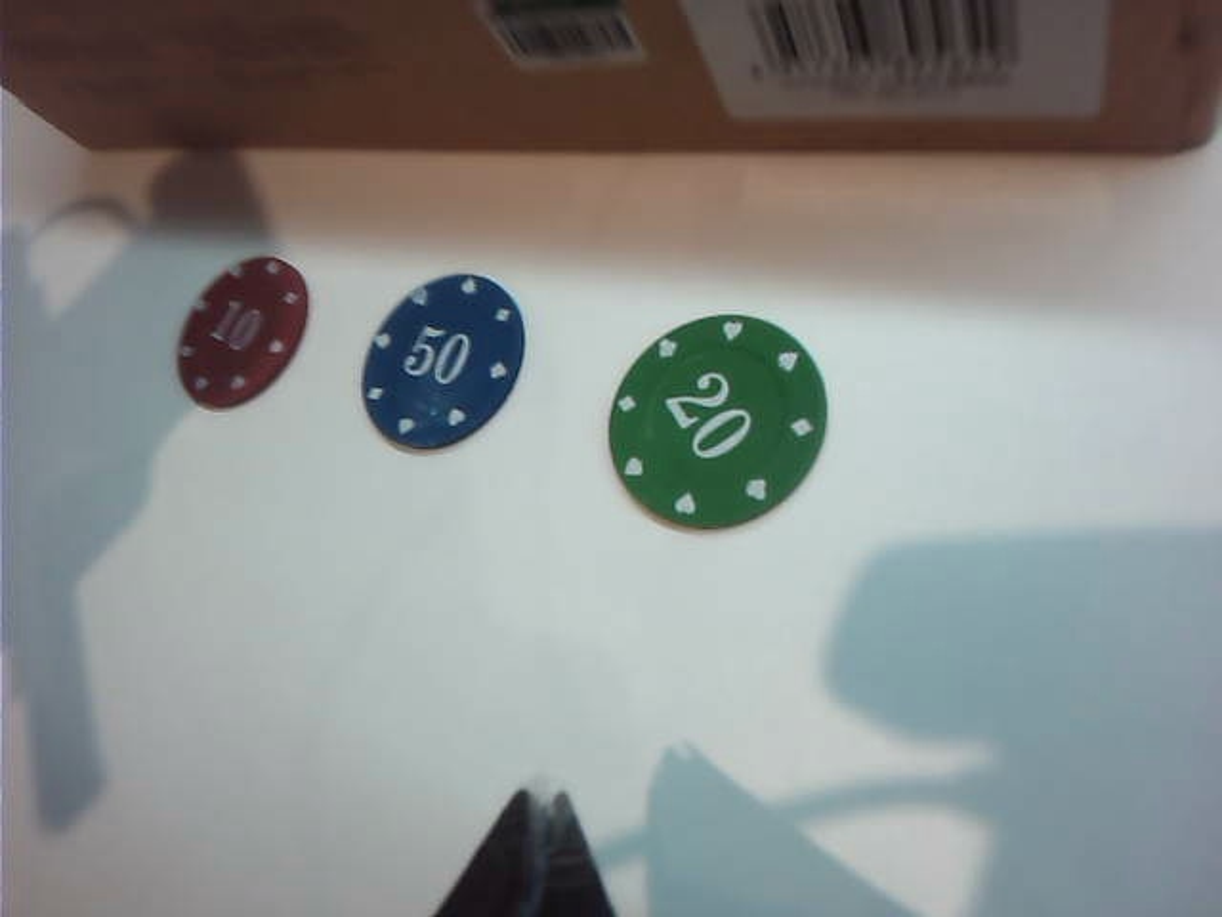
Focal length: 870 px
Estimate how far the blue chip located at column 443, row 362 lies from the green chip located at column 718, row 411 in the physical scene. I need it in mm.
Roughly 61 mm.
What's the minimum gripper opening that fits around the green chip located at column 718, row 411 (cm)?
My estimate is 3.8 cm.
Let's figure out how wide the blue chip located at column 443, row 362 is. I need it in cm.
Close to 3.8 cm.
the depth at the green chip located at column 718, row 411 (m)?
The depth is 0.146 m.
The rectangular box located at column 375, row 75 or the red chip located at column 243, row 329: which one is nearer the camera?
Looks like the rectangular box.
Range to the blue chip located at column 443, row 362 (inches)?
Roughly 6.9 in.
